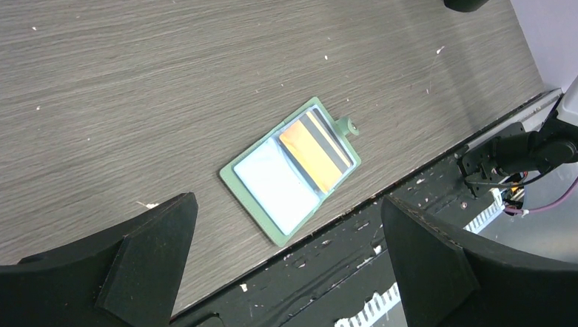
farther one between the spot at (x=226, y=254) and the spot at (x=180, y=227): spot at (x=226, y=254)
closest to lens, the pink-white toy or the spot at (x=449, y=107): not in the image
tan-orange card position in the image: (x=311, y=156)
